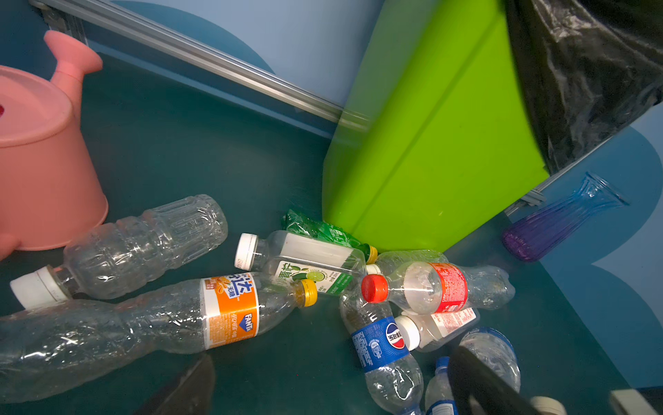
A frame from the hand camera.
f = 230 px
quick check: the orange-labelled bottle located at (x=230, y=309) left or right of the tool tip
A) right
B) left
B)
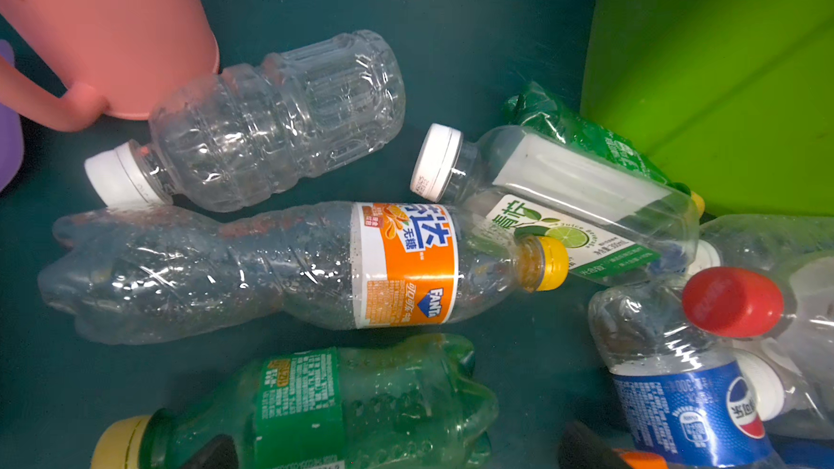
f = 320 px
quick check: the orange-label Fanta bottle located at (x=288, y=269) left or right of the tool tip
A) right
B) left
B)
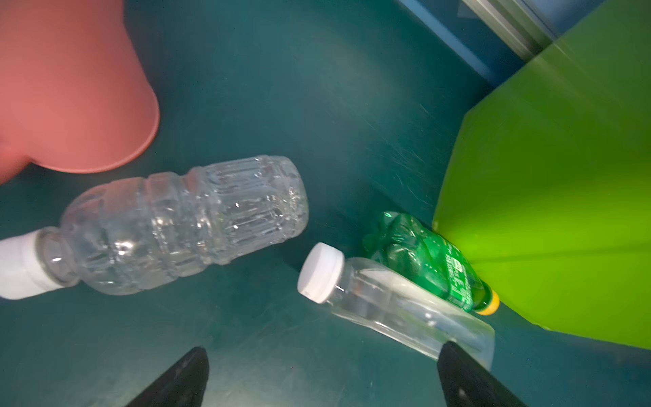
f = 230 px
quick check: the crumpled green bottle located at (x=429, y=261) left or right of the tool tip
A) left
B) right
B)
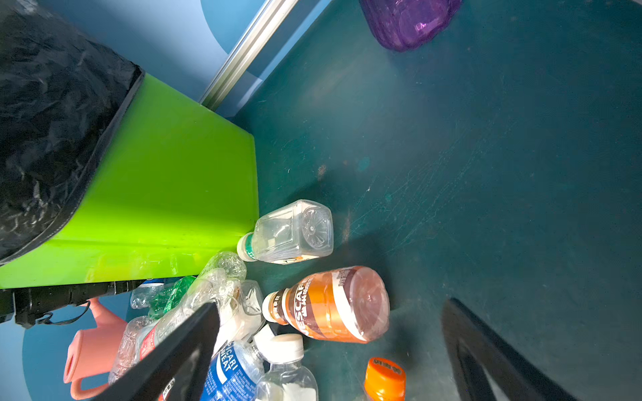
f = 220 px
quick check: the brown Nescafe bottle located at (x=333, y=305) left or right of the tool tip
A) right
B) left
A)
